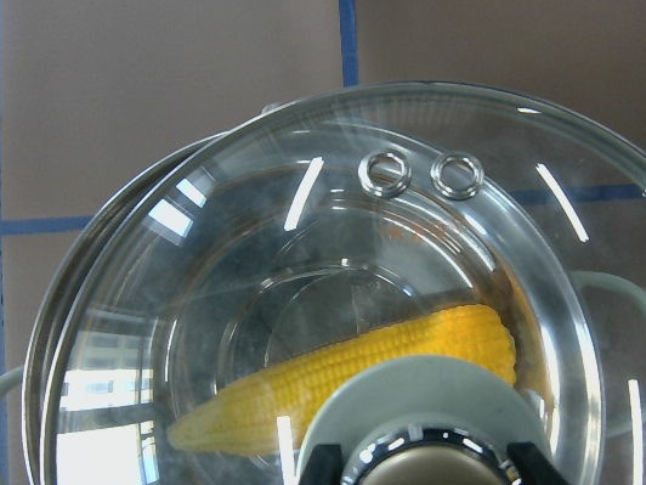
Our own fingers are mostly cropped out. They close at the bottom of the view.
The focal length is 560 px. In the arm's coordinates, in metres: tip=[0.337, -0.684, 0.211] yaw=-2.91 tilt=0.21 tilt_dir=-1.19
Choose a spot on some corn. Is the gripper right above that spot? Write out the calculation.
Corn: at (234, 422)
Going straight down, the gripper lands at: (424, 472)
Error right in the image ≈ -0.074 m
Error up in the image ≈ 0.004 m
Image right, in the arm's axes = (cos(yaw), sin(yaw)) = (cos(-2.91), sin(-2.91)) = (-0.973, -0.230)
Image up, in the arm's axes = (-sin(yaw), cos(yaw)) = (0.230, -0.973)
Move = error right * image right + error up * image up = -0.074 * (-0.973, -0.230) + 0.004 * (0.230, -0.973) = (0.073, 0.013) m
Goal = tip + move = (0.337, -0.684) + (0.073, 0.013) = (0.410, -0.671) m
Length of the move = sqrt(0.073^2 + 0.013^2) = 0.074 m
Lined up (within 0.02 m)? 0.074 >= 0.02, so no
